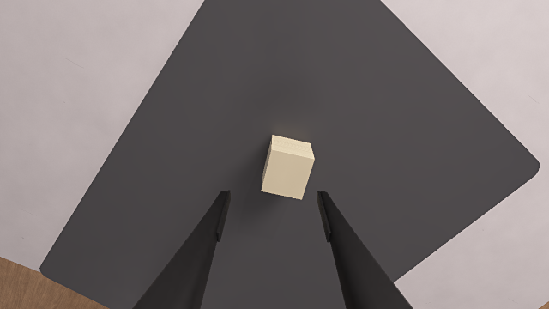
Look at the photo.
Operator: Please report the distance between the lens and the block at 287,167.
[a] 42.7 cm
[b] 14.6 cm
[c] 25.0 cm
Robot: c
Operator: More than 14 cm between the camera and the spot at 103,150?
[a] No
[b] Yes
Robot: b
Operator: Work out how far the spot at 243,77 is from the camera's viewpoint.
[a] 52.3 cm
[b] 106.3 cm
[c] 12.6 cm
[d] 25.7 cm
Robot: d
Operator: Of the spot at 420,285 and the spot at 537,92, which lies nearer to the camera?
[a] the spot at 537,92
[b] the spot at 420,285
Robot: a
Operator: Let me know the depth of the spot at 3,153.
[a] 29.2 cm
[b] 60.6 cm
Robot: a
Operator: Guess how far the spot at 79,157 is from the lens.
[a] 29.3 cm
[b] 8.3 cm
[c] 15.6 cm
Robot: a
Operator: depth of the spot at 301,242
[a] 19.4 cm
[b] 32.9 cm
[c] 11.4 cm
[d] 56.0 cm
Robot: b
